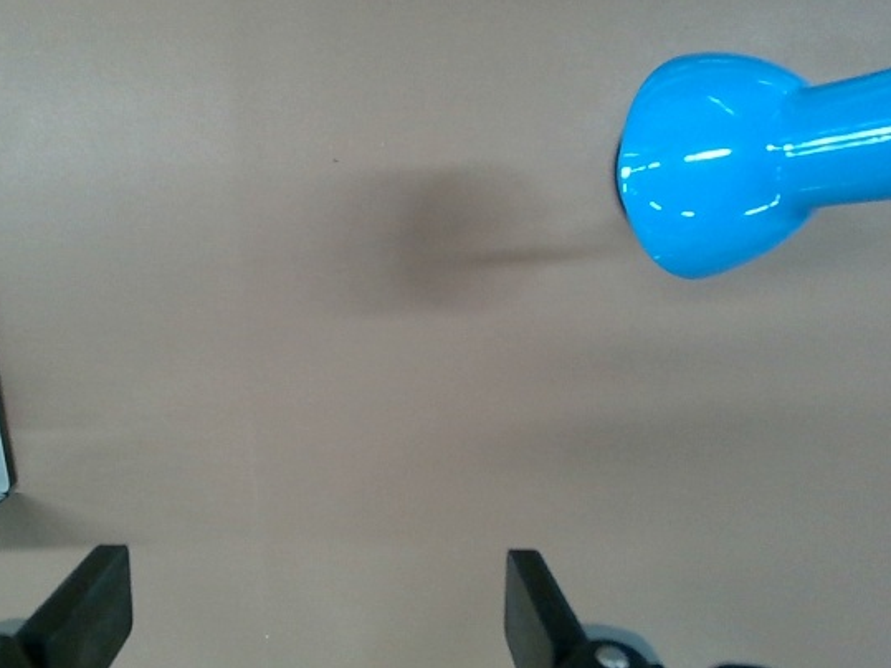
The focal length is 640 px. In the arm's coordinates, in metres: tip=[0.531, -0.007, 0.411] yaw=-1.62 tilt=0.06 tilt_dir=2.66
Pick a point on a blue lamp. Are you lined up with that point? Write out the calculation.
Blue lamp: pixel (734, 146)
Spot straight below the gripper: (360, 318)
Gap right in the image: about 0.182 m
Gap up in the image: about 0.118 m
Image right, in the arm's axes = (cos(yaw), sin(yaw)) = (cos(-1.62), sin(-1.62)) = (-0.049, -0.999)
Image up, in the arm's axes = (-sin(yaw), cos(yaw)) = (0.999, -0.049)
Move = gap right * image right + gap up * image up = 0.182 * (-0.049, -0.999) + 0.118 * (0.999, -0.049) = (0.109, -0.188) m
Target = tip + move = (0.531, -0.007) + (0.109, -0.188) = (0.640, -0.195) m
Length of the move = sqrt(0.109^2 + (-0.188)^2) = 0.217 m
Lined up (within 0.02 m)? 0.217 >= 0.02, so no
